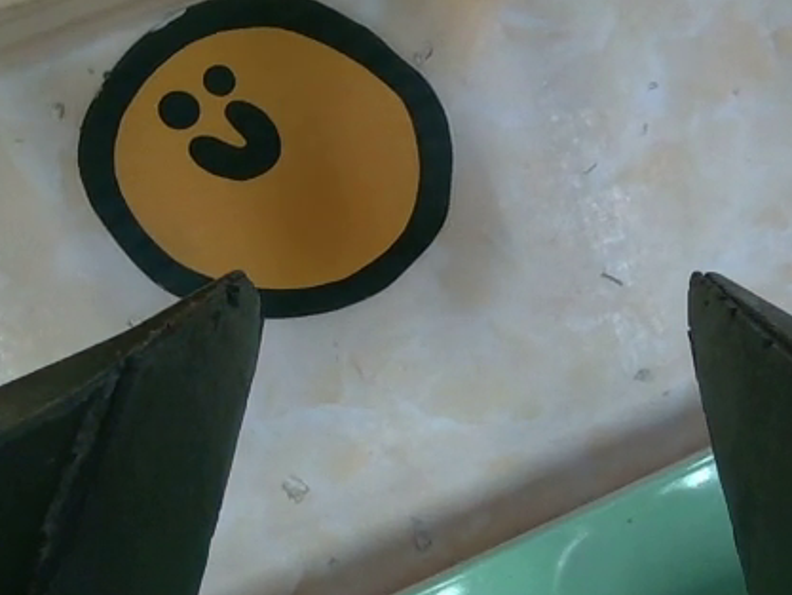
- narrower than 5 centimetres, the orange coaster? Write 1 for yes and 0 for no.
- 0
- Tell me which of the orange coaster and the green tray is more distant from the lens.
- the green tray
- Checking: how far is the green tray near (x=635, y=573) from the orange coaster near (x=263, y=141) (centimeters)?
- roughly 16.6 centimetres
